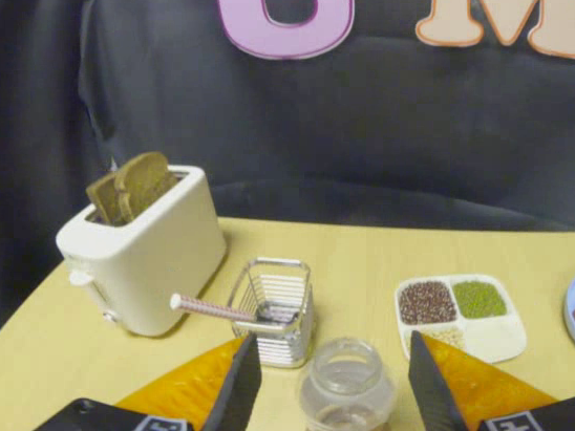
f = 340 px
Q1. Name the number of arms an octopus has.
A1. Eight

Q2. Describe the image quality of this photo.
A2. Slightly soft and grainy, but well lit

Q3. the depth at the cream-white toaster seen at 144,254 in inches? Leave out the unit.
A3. 14.5

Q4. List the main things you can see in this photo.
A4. Toaster with bread, wire basket, clear jar, divided tray, gripper fingers, dark curtain, letter cutouts

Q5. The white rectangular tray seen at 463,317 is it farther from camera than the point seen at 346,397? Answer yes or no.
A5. yes

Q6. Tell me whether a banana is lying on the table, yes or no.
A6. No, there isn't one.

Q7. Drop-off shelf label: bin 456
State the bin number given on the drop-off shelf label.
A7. The drop-off shelf label says bin 456.

